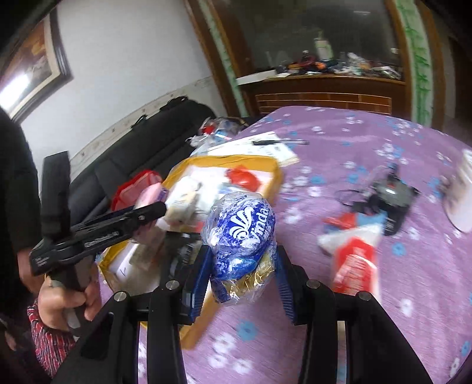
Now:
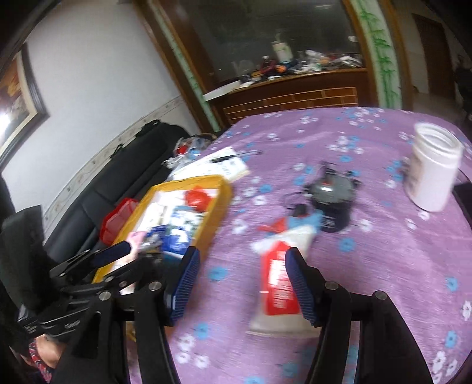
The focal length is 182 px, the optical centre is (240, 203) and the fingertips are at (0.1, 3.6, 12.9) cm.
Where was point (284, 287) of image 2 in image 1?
[357, 287]
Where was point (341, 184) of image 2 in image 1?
[403, 189]
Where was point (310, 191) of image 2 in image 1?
[378, 191]
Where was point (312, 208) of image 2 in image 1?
[376, 208]
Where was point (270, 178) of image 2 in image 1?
[321, 171]
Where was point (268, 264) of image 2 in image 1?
[343, 259]
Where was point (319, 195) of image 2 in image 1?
[385, 196]
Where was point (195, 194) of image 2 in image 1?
[240, 173]
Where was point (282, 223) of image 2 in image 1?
[351, 218]
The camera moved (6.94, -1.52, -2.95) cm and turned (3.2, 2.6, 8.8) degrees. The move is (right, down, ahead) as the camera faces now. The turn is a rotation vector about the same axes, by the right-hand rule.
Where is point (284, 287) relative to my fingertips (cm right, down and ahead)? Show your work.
In image 1: (357, 287)
Lens distortion: too large to triangulate
Depth by eye ≈ 16.1 cm
Right of the camera ≈ 4.3 cm
Down from the camera ≈ 8.3 cm
From the fingertips = (right, down, depth) − fingertips = (4.3, 8.3, 16.1) − (0.1, 3.6, 12.9) = (4.2, 4.7, 3.2) cm
Between the fingers? no
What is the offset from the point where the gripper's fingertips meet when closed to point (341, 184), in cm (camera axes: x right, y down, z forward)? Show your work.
In image 1: (403, 189)
Lens distortion: too large to triangulate
Depth by eye ≈ 20.2 cm
Right of the camera ≈ 12.6 cm
Down from the camera ≈ -2.4 cm
From the fingertips = (right, down, depth) − fingertips = (12.6, -2.4, 20.2) − (0.1, 3.6, 12.9) = (12.5, -6.0, 7.3) cm
Between the fingers? no
